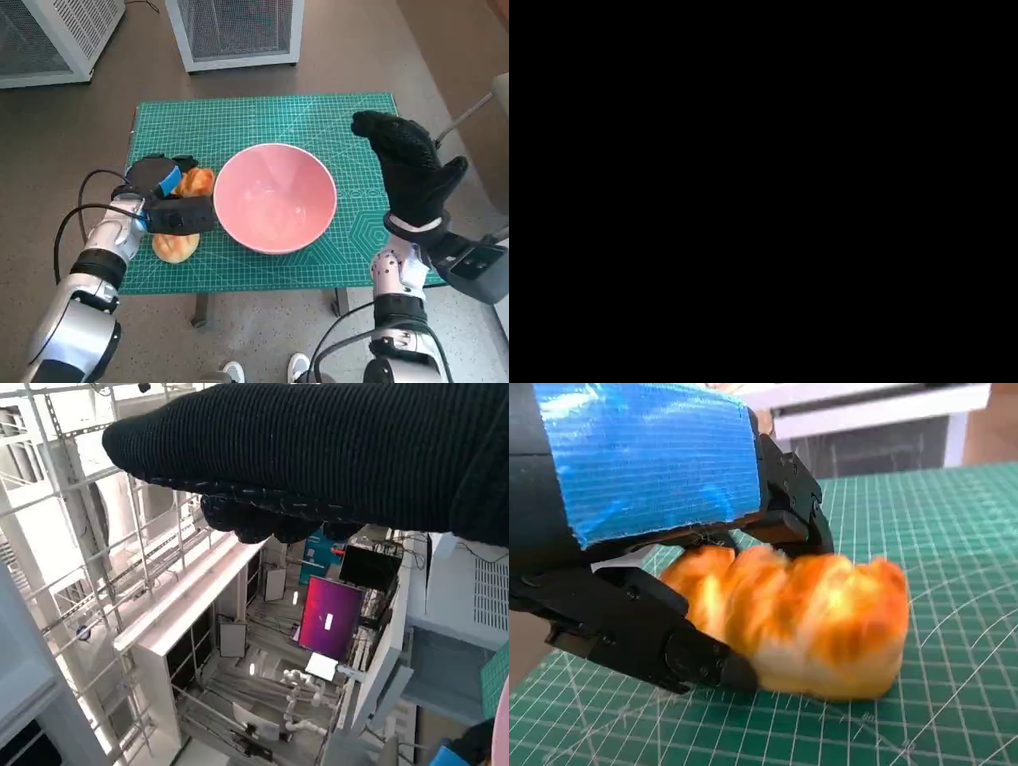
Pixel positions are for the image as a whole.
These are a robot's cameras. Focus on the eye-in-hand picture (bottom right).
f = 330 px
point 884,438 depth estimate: 117.1 cm
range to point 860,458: 122.3 cm
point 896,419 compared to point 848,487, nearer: point 848,487
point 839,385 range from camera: 81.6 cm
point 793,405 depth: 87.2 cm
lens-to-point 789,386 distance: 83.2 cm
